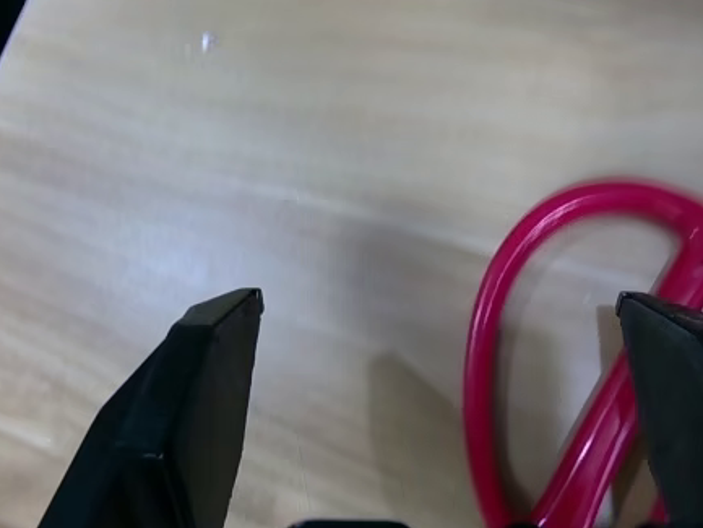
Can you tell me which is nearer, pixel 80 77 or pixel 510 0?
pixel 510 0

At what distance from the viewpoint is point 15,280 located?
0.602 ft

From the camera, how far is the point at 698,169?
134mm

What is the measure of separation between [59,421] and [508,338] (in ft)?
0.376

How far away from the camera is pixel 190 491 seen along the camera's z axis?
8.5 cm

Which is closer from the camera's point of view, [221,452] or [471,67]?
[221,452]

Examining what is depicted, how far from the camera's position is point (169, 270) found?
6.65 inches

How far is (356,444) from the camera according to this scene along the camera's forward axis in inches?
5.57

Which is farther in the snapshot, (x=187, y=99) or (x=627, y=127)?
(x=187, y=99)

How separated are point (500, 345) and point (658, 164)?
5.3 centimetres

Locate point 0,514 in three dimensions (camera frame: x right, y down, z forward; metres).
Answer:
(-0.088, 0.063, 0.165)

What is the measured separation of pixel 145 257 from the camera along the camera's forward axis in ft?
0.565

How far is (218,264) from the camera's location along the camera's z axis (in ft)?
0.541

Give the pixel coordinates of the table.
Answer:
(367, 82)

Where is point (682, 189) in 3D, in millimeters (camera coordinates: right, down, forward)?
(72, -16, 133)

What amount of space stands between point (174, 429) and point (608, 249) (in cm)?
9.7

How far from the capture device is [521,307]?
138 mm
